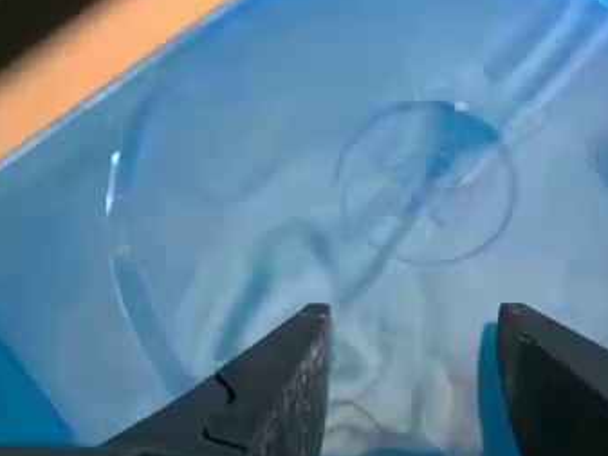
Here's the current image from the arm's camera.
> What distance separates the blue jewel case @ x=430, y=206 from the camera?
approx. 5.1 in
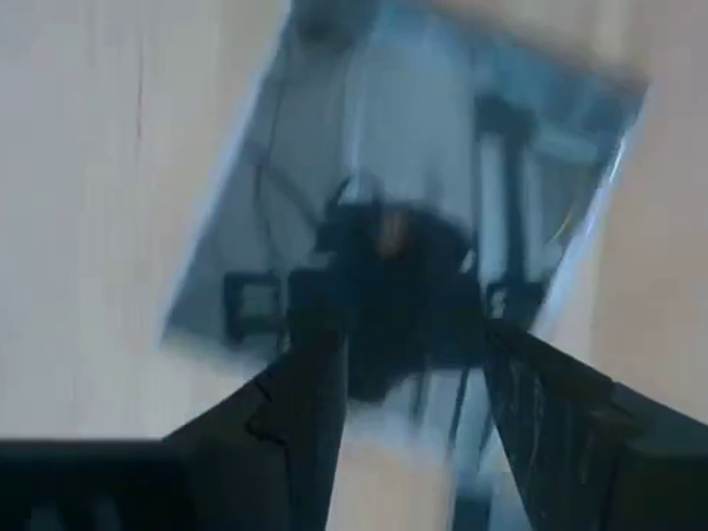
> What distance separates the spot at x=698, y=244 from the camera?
approx. 6.5 in
